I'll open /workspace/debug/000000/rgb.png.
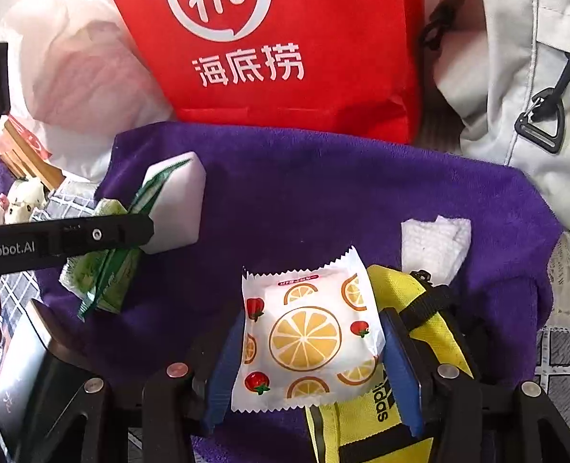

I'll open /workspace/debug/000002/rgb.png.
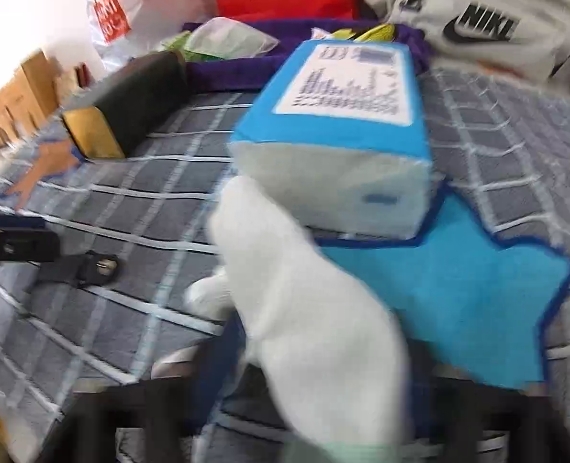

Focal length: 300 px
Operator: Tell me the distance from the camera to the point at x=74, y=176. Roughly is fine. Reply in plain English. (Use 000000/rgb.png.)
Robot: Roughly 14 inches from the viewpoint.
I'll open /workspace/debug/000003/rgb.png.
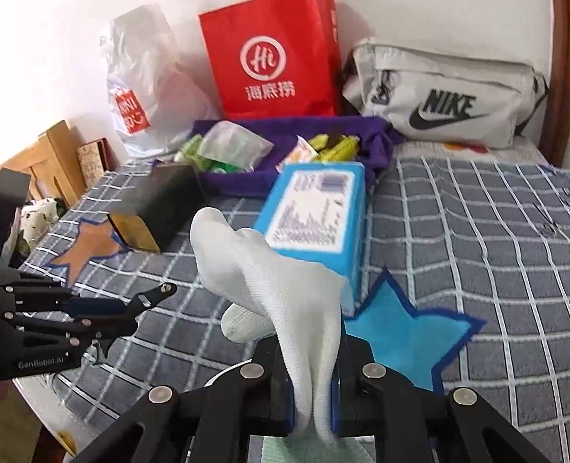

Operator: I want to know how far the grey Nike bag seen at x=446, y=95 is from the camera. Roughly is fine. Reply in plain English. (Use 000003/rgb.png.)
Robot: Approximately 15 inches.
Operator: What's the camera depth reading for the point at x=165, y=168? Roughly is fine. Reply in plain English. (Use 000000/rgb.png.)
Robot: 9 inches from the camera.
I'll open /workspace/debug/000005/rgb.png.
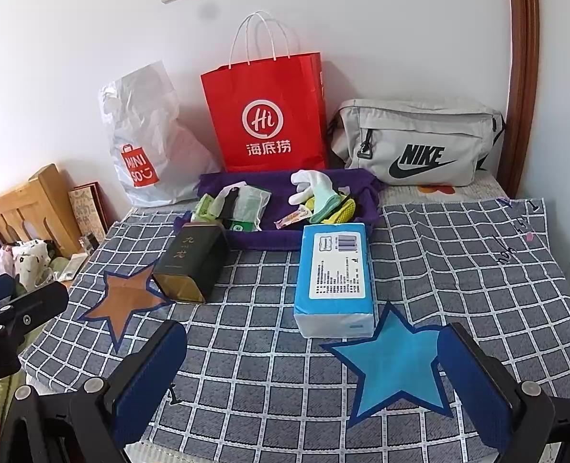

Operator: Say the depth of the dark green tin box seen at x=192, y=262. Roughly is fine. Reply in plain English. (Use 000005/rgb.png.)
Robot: Approximately 16 inches.
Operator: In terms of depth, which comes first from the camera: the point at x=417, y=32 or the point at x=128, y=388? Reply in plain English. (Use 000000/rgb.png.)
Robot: The point at x=128, y=388 is the nearer one.
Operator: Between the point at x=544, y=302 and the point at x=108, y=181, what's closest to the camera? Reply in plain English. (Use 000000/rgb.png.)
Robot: The point at x=544, y=302, I think.
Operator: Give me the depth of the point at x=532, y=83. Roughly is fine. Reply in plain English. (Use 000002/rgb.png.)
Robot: That's 11 inches.
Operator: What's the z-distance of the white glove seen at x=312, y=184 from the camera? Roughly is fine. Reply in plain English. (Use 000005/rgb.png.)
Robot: Approximately 20 inches.
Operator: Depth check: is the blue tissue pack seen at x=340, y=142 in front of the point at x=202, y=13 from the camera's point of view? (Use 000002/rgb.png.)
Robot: yes
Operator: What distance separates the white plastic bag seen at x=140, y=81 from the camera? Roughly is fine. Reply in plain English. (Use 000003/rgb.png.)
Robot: Around 18 inches.
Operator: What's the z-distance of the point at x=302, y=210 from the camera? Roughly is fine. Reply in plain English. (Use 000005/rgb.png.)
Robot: Its depth is about 20 inches.
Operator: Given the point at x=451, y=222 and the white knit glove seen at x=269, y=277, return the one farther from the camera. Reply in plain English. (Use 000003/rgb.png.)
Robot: The point at x=451, y=222, I'd say.
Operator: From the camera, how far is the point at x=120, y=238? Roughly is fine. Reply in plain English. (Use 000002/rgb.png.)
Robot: 7 inches.
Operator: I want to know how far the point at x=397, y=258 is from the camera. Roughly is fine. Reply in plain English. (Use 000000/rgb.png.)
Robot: Around 7 inches.
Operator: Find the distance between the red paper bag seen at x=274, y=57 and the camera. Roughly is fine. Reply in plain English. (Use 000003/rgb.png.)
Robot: 18 inches from the camera.
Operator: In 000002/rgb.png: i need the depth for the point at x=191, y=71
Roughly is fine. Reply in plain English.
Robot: Close to 11 inches.
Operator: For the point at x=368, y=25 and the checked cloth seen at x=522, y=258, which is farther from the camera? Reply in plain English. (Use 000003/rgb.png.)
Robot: the point at x=368, y=25
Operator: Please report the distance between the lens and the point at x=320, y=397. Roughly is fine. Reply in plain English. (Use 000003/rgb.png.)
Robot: The camera is 3 inches from the point at x=320, y=397.
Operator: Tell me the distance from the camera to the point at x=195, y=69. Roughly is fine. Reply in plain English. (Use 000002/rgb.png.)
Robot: The depth is 11 inches.
